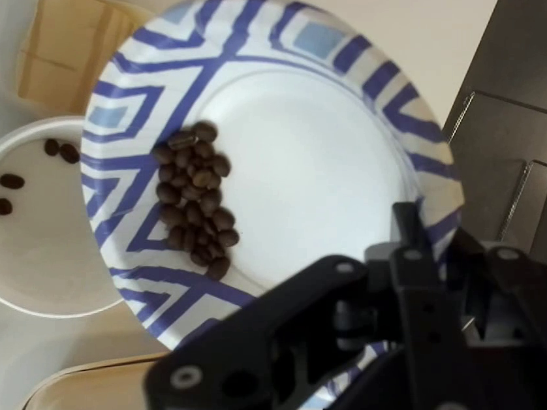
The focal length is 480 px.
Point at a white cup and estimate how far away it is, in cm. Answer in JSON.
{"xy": [39, 269], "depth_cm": 24.8}
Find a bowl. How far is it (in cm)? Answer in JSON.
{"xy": [313, 171], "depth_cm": 20.3}
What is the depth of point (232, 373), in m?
0.087
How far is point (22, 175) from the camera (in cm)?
28.8
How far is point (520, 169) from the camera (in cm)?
194.1
